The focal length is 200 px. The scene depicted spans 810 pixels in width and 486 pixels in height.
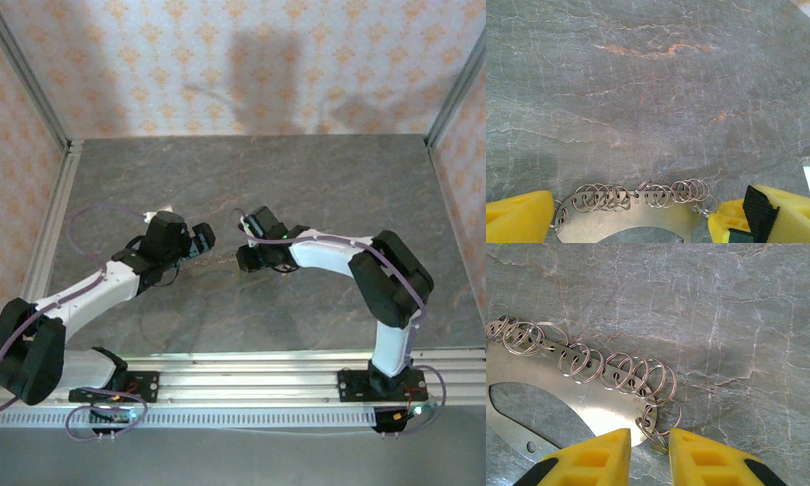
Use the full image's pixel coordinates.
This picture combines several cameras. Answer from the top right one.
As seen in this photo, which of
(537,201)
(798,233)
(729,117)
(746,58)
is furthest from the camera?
(746,58)

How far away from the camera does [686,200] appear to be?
218 millimetres

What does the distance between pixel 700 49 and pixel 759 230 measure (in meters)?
0.247

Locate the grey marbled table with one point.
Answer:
[648, 76]

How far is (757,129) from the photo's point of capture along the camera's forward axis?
0.306m

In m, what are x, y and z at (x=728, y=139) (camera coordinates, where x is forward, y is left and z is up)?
(0.271, -0.114, -0.024)

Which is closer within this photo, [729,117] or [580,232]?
[580,232]

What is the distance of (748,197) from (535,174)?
6.00 inches

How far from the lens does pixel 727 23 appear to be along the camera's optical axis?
32.3 cm

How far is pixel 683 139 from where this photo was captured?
0.235 meters

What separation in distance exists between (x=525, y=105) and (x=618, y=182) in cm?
10.6

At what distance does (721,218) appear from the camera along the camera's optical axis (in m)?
0.186

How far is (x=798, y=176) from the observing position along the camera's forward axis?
33.5 cm

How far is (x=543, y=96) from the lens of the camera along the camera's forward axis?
0.173 meters

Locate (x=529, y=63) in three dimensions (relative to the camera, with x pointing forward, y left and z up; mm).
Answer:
(173, 101, 51)

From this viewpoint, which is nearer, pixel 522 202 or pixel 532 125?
pixel 522 202

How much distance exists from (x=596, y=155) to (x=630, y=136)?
0.040m

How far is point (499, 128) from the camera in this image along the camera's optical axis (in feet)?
0.505
